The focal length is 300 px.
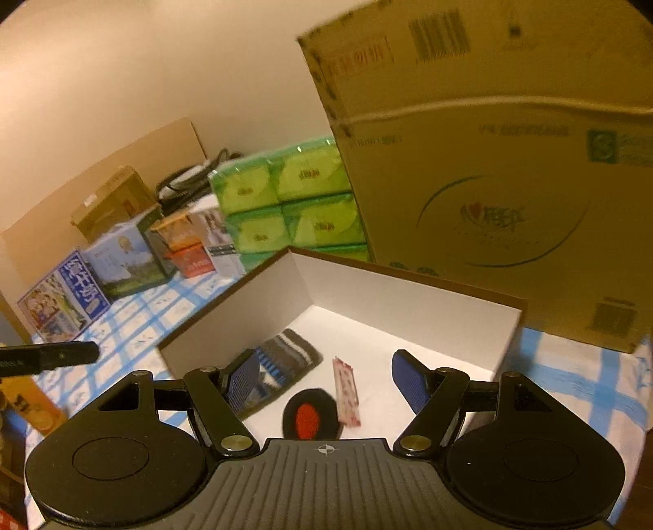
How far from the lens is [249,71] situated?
1.073 metres

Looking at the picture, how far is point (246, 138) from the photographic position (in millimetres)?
1378

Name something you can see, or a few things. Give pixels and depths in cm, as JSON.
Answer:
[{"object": "white box", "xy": [408, 295], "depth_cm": 33.2}, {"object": "striped sock", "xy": [282, 365], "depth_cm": 39.0}]

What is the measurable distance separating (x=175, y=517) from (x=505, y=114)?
310 millimetres

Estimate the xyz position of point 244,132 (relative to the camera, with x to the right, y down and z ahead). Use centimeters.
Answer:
(-39.8, -74.0, 135.7)

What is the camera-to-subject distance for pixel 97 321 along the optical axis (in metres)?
0.789

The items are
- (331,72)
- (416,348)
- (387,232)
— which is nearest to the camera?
(331,72)

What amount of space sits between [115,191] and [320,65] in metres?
1.407

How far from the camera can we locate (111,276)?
2.685ft

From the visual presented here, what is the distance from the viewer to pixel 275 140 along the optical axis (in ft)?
4.145

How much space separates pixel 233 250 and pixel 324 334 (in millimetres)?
309

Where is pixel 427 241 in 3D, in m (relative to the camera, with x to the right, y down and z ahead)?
(0.128, -0.050, 0.366)

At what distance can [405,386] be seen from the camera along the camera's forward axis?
0.111 metres

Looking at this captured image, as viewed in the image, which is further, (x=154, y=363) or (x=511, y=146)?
(x=154, y=363)

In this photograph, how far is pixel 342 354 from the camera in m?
0.409

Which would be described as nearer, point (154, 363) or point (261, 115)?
point (154, 363)

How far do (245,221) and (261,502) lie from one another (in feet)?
1.757

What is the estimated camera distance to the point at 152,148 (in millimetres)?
1476
